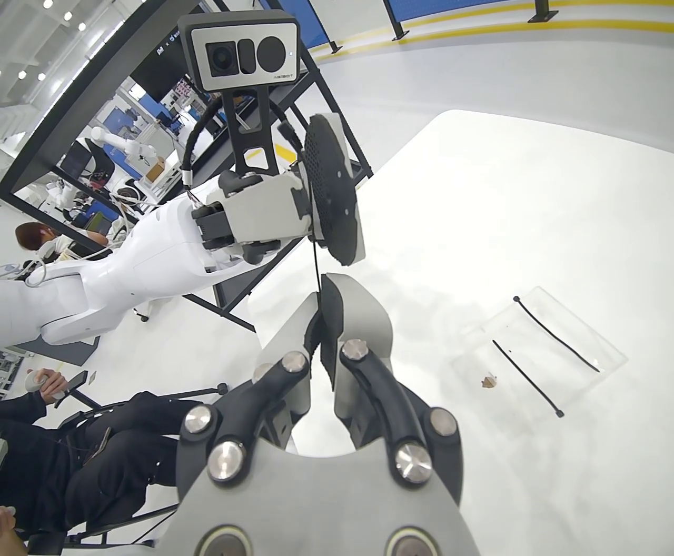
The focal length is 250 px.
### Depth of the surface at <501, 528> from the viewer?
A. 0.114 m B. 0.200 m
B

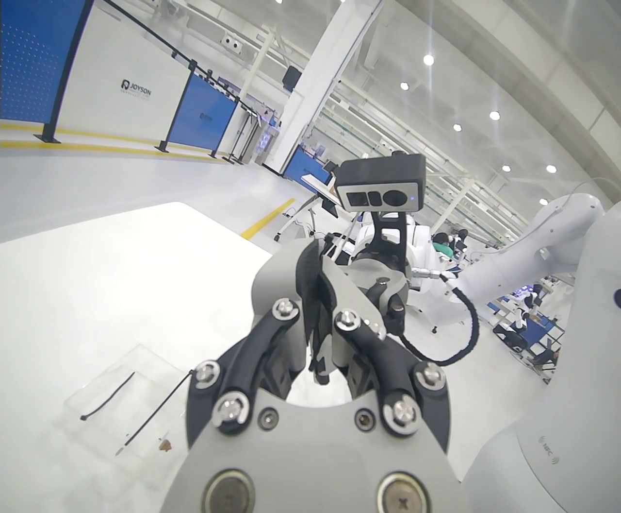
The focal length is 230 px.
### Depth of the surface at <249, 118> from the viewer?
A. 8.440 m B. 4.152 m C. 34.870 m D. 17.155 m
B

